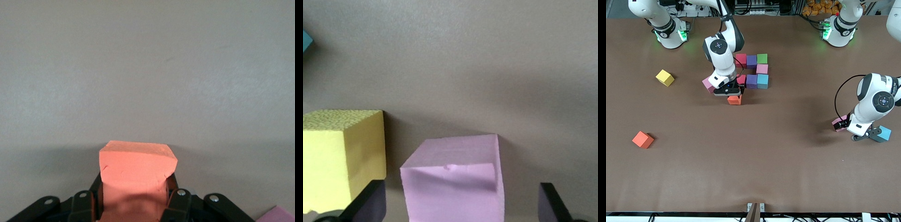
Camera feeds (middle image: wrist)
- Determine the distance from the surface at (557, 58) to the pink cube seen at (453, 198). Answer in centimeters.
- 13.2 centimeters
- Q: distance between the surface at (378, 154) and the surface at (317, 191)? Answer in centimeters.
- 5.2 centimeters
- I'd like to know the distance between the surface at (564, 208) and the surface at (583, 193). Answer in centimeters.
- 12.2 centimeters
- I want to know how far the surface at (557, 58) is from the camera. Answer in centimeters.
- 19.9 centimeters
